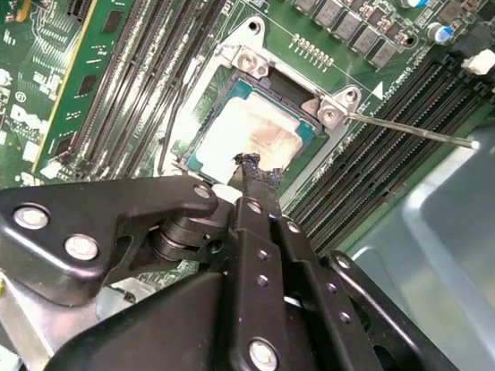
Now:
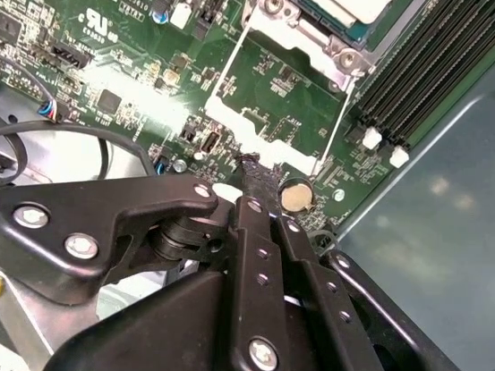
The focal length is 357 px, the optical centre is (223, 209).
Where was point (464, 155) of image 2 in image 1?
hidden
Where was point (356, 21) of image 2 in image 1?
hidden
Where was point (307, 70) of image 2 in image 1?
hidden
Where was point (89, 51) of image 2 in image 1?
hidden
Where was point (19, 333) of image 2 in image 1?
on the gripper
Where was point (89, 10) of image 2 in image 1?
[23, 173]
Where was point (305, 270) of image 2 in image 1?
on the gripper
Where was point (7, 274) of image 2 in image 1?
on the gripper
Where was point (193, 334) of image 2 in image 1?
on the gripper
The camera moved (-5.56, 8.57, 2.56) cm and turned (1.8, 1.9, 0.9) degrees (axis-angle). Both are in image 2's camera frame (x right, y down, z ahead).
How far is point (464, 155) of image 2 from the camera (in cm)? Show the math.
Same point in image 1: hidden, so can't triangulate
Depth by eye: about 17.5 cm
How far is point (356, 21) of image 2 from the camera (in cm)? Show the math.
Same point in image 1: hidden, so can't triangulate
Depth by eye: about 16.7 cm
